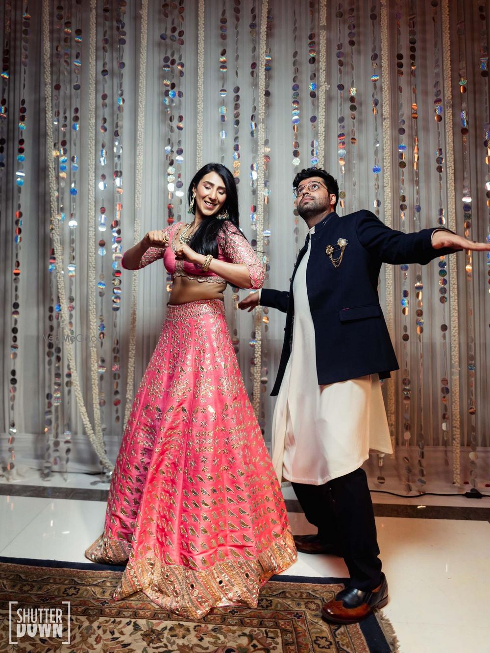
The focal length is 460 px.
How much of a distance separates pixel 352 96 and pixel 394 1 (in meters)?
0.67

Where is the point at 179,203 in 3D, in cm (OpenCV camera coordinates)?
(-42, -78, 291)

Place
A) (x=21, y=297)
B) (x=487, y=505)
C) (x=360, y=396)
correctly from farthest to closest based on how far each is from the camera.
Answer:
(x=21, y=297) → (x=487, y=505) → (x=360, y=396)

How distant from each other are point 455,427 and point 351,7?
2.67 meters

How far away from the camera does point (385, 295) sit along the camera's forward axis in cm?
283

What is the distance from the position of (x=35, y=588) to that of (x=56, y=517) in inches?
27.4

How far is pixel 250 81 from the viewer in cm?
292

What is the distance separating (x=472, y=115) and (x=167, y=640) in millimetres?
3229

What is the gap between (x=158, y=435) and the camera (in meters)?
1.83

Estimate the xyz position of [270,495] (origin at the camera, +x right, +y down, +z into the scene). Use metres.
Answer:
(0.11, 0.72, 1.95)

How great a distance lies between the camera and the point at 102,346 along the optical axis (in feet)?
10.0

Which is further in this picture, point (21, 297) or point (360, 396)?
point (21, 297)

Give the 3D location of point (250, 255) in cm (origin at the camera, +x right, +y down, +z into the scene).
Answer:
(2, -29, 189)

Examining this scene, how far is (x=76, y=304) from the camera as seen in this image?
3088 mm

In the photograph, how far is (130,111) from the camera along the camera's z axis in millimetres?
3025

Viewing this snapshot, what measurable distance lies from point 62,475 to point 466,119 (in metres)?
3.41

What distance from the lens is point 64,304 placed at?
2.98 metres

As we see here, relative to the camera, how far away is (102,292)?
299 cm

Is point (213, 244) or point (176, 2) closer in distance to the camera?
point (213, 244)

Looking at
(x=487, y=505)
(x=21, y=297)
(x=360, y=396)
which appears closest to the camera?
(x=360, y=396)

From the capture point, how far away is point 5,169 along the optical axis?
3.12 meters

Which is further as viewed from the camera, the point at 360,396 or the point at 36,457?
the point at 36,457

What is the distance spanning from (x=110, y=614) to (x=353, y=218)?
5.65 ft
